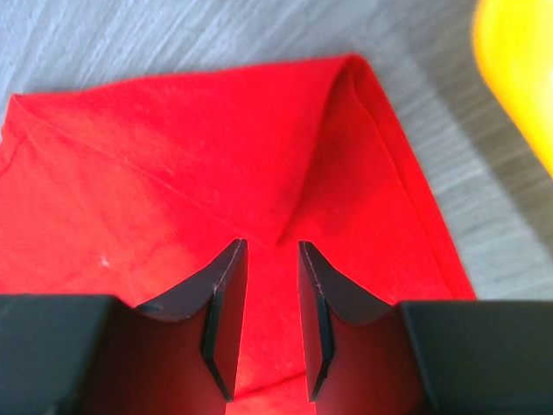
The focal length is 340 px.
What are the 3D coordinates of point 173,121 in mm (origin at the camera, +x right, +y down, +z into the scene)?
(-52, -43, 171)

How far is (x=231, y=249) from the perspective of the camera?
0.419 feet

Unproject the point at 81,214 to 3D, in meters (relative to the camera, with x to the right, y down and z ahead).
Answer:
(-0.133, 0.004, 0.232)

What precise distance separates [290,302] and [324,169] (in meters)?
0.08

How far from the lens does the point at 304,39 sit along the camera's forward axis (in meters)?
0.13

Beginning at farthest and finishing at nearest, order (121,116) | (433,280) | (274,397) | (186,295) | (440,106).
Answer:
(274,397)
(121,116)
(433,280)
(440,106)
(186,295)

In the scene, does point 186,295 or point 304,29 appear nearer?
point 186,295

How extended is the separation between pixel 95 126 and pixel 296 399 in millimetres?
202

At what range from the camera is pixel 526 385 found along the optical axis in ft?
0.10

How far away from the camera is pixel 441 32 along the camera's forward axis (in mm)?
115

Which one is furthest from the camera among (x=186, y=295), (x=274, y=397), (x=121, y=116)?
(x=274, y=397)

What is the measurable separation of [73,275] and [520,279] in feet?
0.94

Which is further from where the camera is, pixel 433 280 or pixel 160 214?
pixel 160 214

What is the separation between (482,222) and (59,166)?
242 millimetres

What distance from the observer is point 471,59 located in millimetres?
114

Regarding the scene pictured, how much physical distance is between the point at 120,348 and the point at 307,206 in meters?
0.13

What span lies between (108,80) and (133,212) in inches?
2.99

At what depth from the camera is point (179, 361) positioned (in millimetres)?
56

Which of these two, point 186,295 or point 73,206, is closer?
point 186,295

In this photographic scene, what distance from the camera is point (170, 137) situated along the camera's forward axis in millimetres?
176

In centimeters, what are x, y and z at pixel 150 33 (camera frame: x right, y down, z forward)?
(-6.0, -8.2, 16.0)

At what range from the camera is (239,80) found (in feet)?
0.49

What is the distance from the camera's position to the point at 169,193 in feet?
0.63
